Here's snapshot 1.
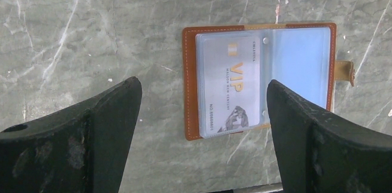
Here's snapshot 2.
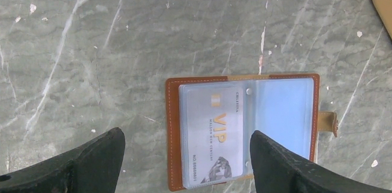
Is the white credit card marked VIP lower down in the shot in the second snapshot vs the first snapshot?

yes

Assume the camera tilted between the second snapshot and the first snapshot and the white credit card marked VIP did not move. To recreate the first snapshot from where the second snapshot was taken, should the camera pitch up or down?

down

